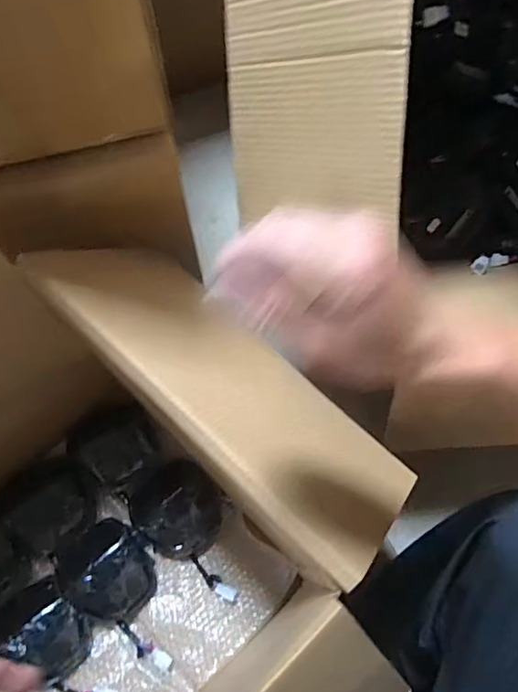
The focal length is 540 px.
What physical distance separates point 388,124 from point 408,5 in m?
0.079

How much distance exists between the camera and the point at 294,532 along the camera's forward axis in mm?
427

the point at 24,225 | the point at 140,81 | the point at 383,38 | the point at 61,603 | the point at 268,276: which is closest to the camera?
the point at 268,276

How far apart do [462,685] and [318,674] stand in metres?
0.112

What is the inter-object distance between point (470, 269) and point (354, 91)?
1.192 ft

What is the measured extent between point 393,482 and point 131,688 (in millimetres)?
499

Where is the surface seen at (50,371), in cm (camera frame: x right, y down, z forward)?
(-34.6, 4.7, 91.3)

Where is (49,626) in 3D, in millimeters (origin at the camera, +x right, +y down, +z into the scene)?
(-289, 389, 716)

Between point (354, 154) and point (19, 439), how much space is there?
0.670 m

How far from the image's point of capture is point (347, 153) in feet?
1.658

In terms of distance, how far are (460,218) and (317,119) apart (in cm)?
36.0

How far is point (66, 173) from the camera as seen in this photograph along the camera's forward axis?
591mm

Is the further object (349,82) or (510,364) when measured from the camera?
(349,82)

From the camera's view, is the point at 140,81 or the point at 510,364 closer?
the point at 510,364

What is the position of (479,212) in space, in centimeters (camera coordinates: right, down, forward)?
(32.1, -19.0, 79.1)

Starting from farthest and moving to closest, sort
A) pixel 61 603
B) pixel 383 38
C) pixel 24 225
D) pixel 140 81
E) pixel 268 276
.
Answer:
pixel 61 603 > pixel 24 225 > pixel 140 81 > pixel 383 38 > pixel 268 276

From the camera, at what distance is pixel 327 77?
50.0 centimetres

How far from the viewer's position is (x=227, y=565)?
0.777 meters

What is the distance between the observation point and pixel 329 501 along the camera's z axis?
1.464ft

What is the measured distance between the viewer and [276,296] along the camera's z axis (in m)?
0.286

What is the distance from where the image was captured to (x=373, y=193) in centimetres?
49.0

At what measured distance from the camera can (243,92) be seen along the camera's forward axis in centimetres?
56.8

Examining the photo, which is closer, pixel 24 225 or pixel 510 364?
pixel 510 364
